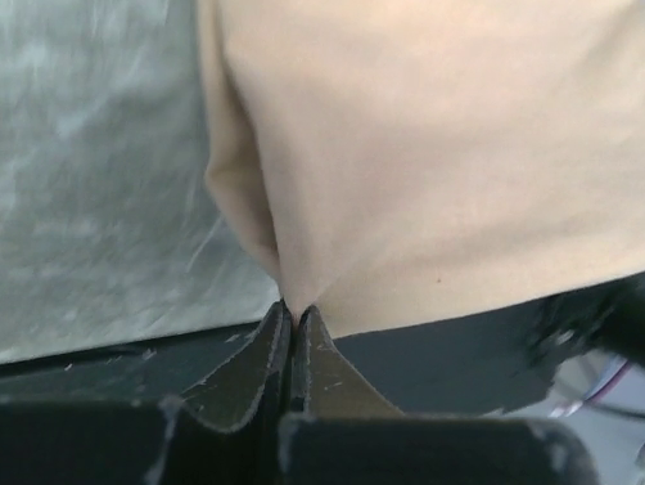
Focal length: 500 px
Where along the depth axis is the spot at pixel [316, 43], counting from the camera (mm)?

approximately 208 mm

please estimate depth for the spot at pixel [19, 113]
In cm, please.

approximately 16.9 cm

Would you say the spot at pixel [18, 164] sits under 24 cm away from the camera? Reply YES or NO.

YES

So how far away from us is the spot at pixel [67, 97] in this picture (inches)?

approximately 6.9 in

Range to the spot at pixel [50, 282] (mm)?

approximately 193 mm

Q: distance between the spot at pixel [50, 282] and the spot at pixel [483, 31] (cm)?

approximately 22.8 cm

